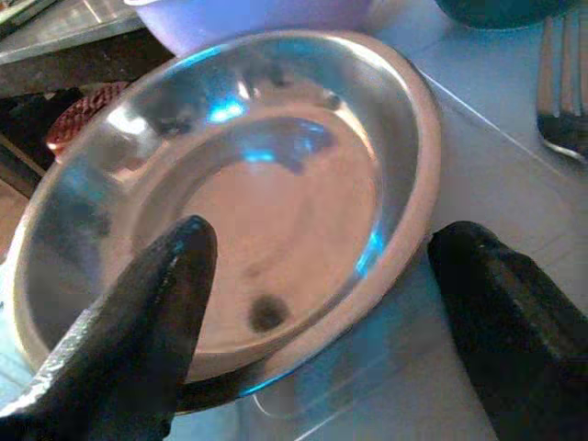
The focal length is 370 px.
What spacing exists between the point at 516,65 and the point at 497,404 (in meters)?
0.118

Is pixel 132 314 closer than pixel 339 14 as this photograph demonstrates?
Yes

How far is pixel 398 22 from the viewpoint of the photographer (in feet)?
0.601

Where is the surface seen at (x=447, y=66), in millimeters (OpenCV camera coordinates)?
(62, -61, 149)

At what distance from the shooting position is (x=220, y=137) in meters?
0.174

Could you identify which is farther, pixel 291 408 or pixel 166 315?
pixel 291 408

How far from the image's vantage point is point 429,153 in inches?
3.59

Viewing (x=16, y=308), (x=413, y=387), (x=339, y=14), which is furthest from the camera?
(x=339, y=14)

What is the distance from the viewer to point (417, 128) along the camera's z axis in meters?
0.099

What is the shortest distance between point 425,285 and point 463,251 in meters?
0.018

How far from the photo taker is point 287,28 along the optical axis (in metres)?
0.150

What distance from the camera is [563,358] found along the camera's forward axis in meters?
0.057

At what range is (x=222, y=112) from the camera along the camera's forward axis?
17.6 cm

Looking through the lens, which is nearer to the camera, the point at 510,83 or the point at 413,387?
the point at 413,387

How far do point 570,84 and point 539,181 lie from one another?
0.122ft

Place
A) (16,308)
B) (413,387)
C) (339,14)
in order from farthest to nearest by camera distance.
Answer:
(339,14) → (16,308) → (413,387)

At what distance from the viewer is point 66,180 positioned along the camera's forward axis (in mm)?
157

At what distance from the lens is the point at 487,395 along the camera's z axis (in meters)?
0.072

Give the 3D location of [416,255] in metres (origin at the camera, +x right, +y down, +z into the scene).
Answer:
(0.032, 0.010, 0.096)

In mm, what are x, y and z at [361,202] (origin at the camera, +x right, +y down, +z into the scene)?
(22, -5, 124)

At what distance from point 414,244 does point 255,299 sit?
58 millimetres

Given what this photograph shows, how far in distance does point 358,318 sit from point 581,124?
0.294 feet

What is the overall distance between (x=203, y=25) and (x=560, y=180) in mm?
152
